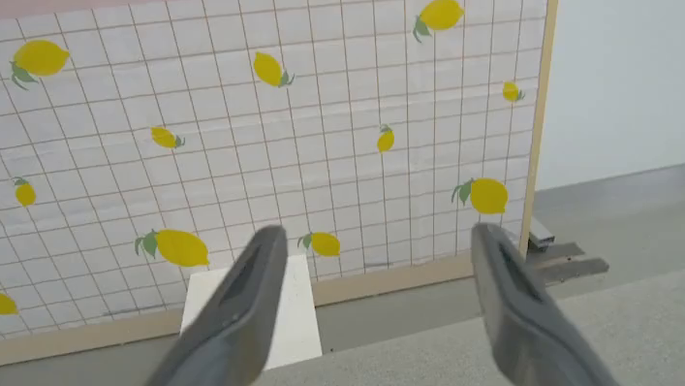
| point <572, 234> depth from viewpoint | 1.123 m |
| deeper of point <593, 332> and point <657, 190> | point <657, 190> |
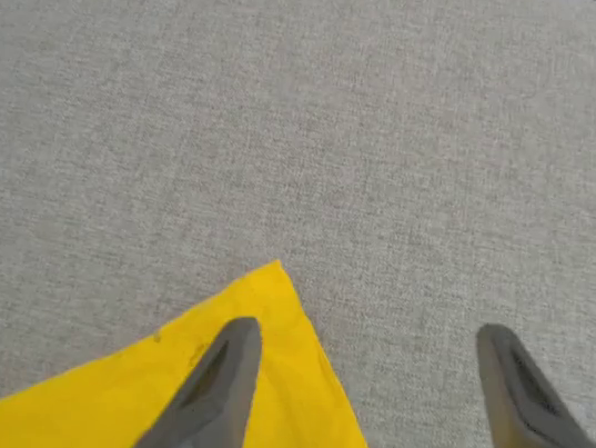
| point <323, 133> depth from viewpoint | 0.200 m |
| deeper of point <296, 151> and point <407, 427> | point <296, 151> |
